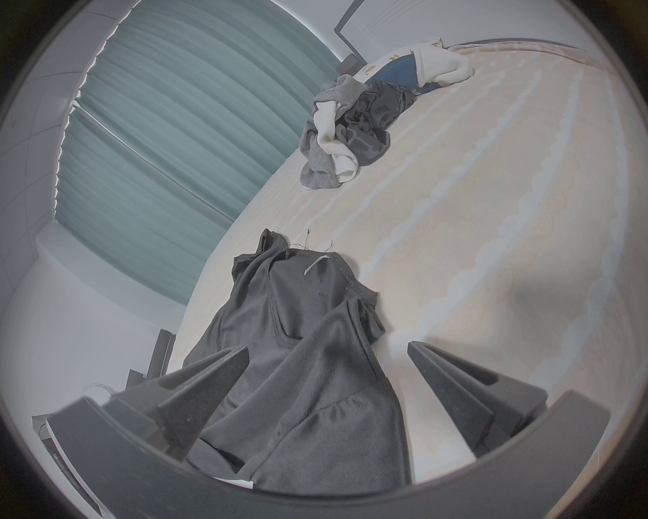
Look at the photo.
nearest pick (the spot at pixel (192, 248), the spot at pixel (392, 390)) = The spot at pixel (392, 390).
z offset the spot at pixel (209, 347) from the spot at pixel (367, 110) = 4.3 centimetres.
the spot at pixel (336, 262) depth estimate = 17.3 centimetres.
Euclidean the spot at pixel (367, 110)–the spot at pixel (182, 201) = 178.0 centimetres.
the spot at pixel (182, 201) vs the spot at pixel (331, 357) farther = The spot at pixel (182, 201).
